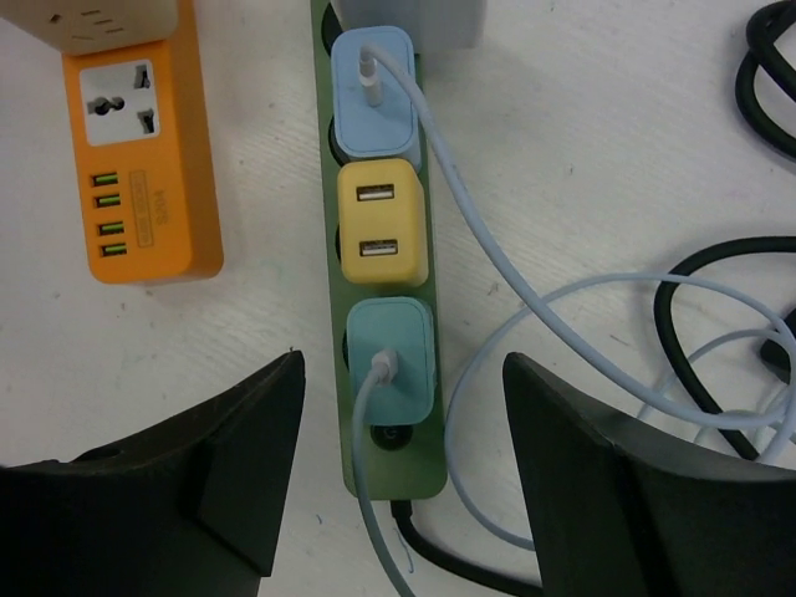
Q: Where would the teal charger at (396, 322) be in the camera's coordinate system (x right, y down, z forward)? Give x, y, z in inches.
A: (-0.2, 0.2, 6.3)
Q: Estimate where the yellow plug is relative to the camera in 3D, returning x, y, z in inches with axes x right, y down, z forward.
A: (-0.4, -1.5, 6.2)
